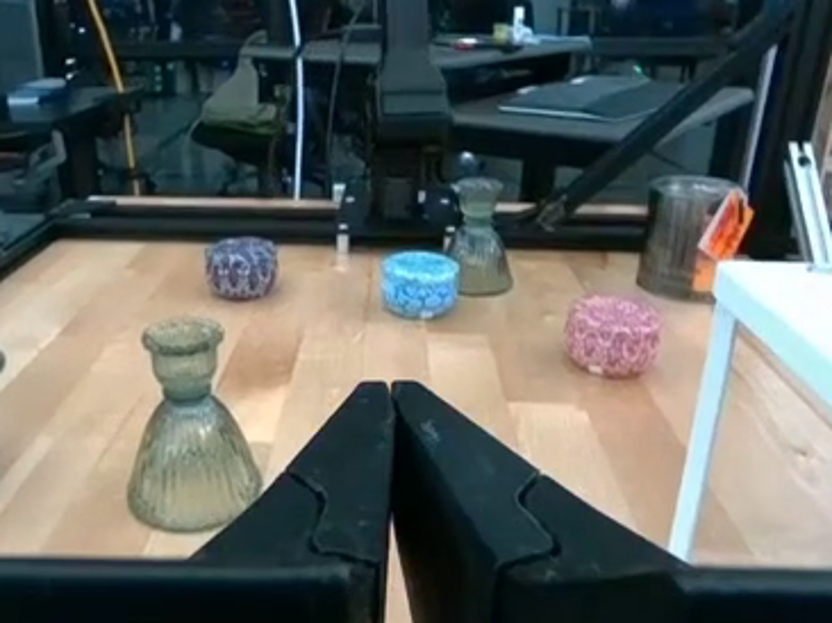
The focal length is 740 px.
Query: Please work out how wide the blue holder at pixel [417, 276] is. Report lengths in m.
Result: 0.058 m wide.
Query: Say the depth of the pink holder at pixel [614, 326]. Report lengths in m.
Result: Close to 0.496 m.
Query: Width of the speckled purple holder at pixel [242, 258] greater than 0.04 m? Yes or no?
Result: yes
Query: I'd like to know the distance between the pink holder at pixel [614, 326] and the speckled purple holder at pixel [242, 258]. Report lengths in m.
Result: Close to 0.301 m.
